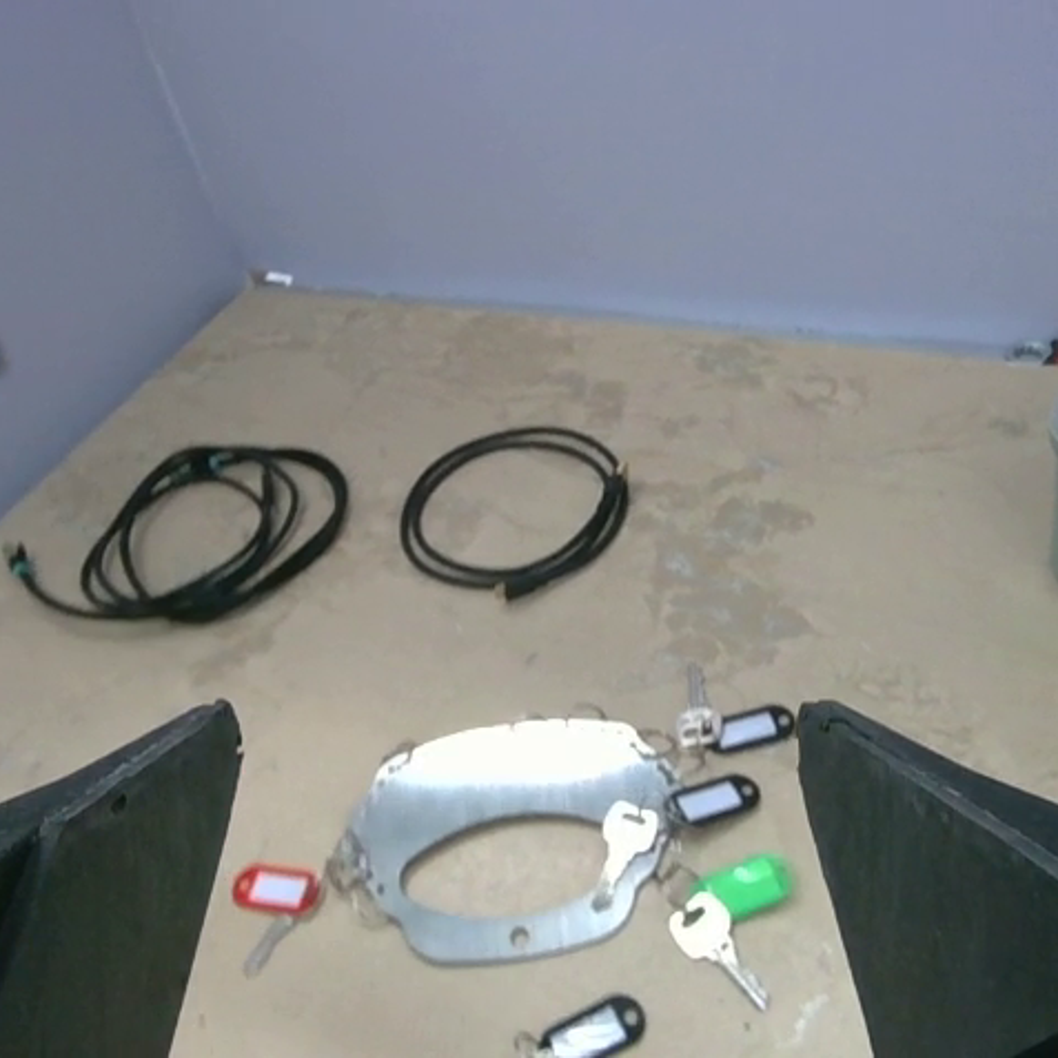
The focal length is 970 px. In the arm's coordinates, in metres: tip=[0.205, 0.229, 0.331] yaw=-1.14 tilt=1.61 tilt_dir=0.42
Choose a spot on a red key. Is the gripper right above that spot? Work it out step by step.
Red key: at (278, 890)
Going straight down, the gripper lands: below the image
Offset right in the image ~ -0.190 m
Offset up in the image ~ 0.137 m
Image right, in the arm's axes = (cos(yaw), sin(yaw)) = (cos(-1.14), sin(-1.14)) = (0.418, -0.909)
Image up, in the arm's axes = (-sin(yaw), cos(yaw)) = (0.909, 0.418)
Move = offset right * image right + offset up * image up = -0.190 * (0.418, -0.909) + 0.137 * (0.909, 0.418) = (0.045, 0.230) m
Goal = tip + move = (0.205, 0.229) + (0.045, 0.230) = (0.250, 0.459) m
Distance to move = sqrt(0.045**2 + 0.230**2) = 0.234 m
Lined up (within 0.02 m)? 0.234 >= 0.02, so no
